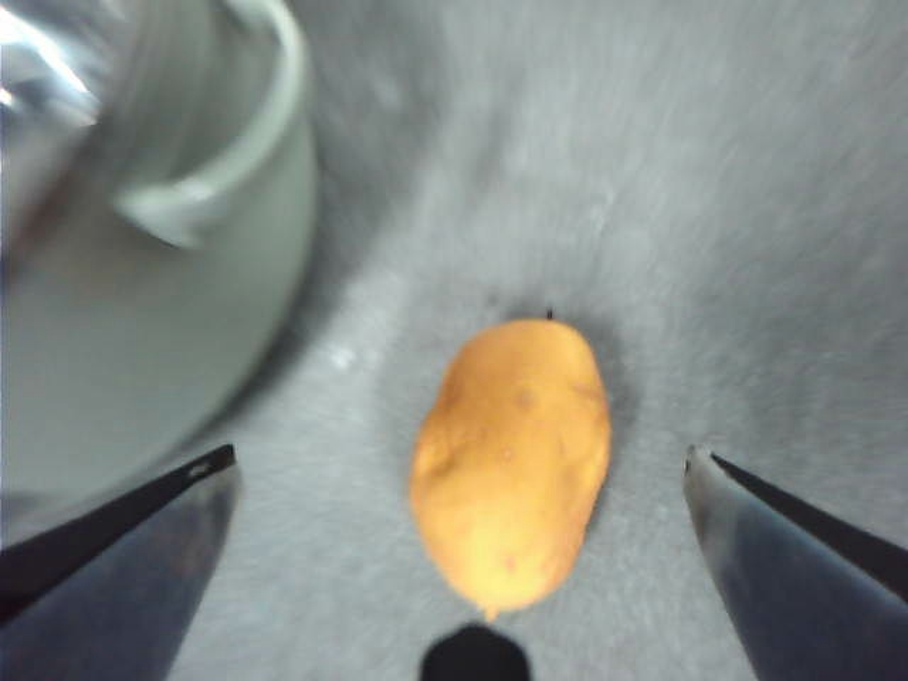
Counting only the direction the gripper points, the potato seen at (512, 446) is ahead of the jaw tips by 54 mm.
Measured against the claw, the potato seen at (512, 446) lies right.
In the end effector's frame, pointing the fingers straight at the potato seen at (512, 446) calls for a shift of 15 mm to the right and 28 mm down.
